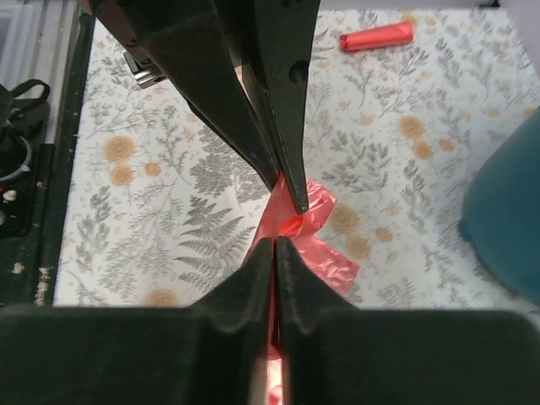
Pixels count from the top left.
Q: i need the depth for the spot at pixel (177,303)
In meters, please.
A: Its depth is about 0.416 m.
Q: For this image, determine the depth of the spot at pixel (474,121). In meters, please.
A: 0.540 m.
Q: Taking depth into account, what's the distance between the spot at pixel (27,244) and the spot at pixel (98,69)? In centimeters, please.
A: Around 26.7 cm.
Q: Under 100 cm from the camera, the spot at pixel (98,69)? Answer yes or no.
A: Yes
